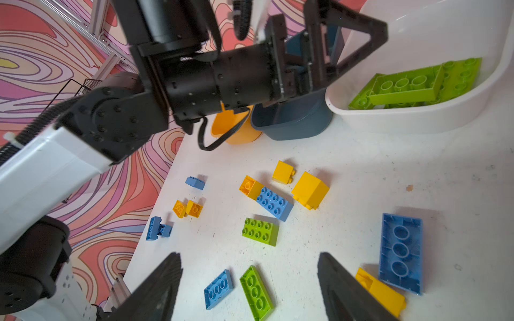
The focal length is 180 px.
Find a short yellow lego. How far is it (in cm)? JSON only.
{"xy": [309, 192], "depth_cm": 26.0}
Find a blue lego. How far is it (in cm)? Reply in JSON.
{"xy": [400, 271], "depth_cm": 17.3}
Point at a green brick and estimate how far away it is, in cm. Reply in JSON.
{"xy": [254, 289], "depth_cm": 28.0}
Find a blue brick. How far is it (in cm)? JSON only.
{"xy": [220, 288], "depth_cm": 32.1}
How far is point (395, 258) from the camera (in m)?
0.180
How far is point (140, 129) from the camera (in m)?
0.165
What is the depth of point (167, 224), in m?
0.584
